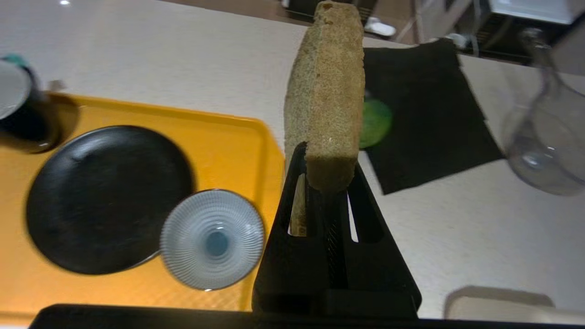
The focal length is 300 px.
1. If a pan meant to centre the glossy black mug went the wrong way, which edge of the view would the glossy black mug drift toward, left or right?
left
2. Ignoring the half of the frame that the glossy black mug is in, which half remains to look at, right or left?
right
